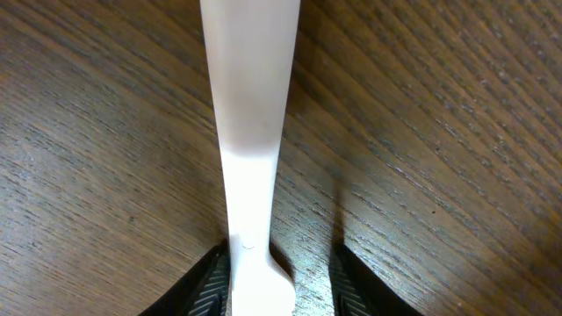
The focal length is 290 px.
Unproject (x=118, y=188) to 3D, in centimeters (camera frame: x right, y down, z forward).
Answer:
(-5.1, 0.9, 8.8)

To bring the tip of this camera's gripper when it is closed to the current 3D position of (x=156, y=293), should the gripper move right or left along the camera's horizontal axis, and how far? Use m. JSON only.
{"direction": "left", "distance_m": 0.046}

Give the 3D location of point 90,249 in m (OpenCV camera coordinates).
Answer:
(-0.067, 0.032, 0.098)

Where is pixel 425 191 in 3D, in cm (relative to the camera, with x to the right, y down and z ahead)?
(4.4, 1.0, 8.7)

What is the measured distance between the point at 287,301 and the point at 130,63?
0.300 ft

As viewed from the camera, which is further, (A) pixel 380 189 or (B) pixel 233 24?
(A) pixel 380 189

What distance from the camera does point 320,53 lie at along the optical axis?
7.2cm

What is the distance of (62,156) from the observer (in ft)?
0.277

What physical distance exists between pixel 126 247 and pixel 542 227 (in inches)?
5.44

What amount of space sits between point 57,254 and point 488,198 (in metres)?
0.145

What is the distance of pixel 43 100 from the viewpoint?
7.8 cm

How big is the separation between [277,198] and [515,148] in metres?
0.071

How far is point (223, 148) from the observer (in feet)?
0.260

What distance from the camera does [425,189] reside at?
0.087 meters

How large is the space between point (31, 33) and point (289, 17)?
65 millimetres

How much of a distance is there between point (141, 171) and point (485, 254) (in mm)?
116

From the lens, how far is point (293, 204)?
89 millimetres

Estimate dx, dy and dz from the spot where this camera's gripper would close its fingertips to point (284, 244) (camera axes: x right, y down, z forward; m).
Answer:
(0.002, -0.005, 0.001)

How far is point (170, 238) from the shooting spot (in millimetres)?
96

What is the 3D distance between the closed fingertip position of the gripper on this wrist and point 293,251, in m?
0.006

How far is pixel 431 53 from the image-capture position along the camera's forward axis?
0.071 metres

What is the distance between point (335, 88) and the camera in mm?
75

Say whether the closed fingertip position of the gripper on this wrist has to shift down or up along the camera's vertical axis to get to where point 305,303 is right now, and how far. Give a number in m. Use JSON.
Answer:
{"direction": "down", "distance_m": 0.021}
